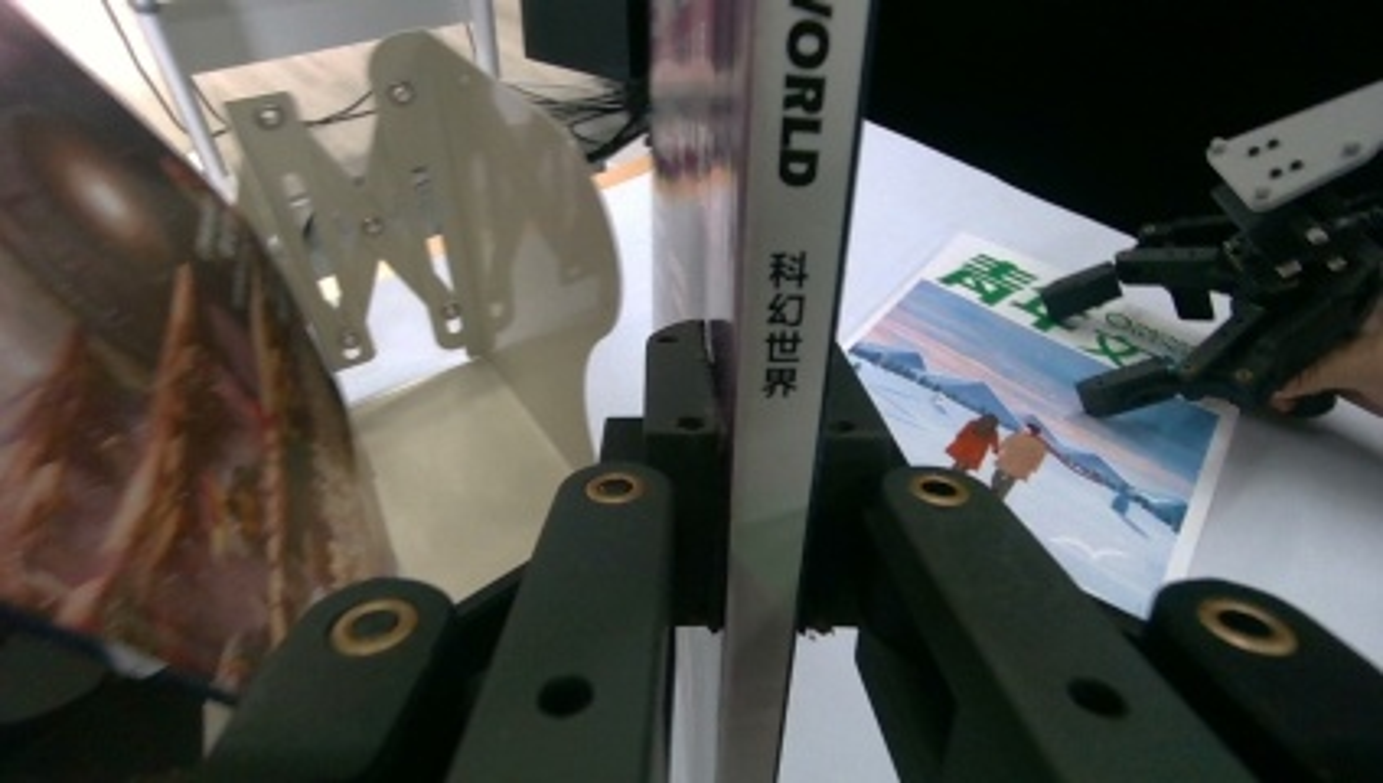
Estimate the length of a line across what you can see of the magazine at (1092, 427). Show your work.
Physical span ~ 19.2 cm
Edges: (904, 288), (1206, 511)
Span in pixels = sqrt((1206 - 904)**2 + (511 - 288)**2) = 375 px
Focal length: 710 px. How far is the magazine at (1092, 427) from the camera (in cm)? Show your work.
Depth = focal length * physical span / span in pixels = 710 * 19.2 / 375 = 36.4 cm
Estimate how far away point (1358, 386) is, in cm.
33.1
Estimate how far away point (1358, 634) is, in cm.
29.9
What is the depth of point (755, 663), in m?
0.09
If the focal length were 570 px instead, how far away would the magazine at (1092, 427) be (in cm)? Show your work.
Depth = focal length * physical span / span in pixels = 570 * 19.2 / 375 = 29.2 cm
